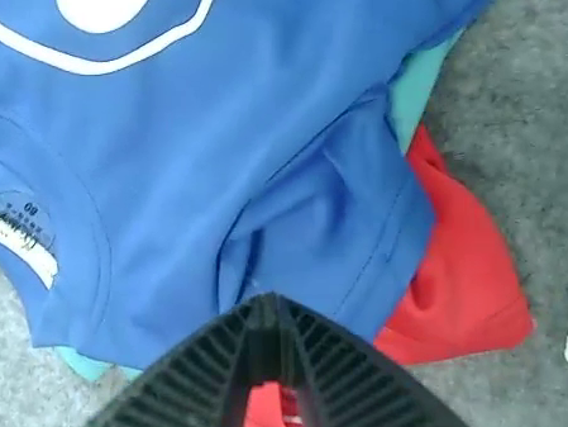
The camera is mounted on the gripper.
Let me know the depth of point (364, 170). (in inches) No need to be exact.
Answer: 8
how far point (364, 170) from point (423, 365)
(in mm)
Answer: 107
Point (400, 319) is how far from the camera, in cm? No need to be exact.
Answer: 22
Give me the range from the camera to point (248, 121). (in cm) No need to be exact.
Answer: 21
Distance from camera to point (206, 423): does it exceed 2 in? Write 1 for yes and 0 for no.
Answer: 1
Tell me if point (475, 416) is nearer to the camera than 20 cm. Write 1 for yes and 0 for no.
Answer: 0
